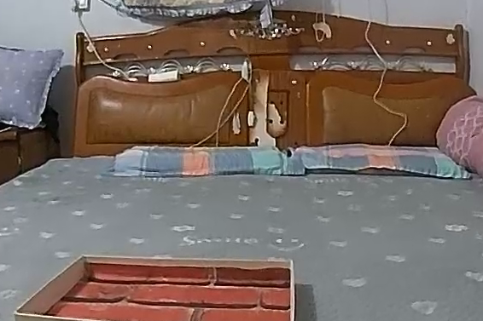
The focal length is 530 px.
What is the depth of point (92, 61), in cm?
226.5
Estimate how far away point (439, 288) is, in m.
0.766
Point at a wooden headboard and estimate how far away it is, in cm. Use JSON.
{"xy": [187, 84], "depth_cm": 221.6}
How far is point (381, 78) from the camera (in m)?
2.244
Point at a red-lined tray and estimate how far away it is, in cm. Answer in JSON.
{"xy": [200, 307], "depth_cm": 69.3}
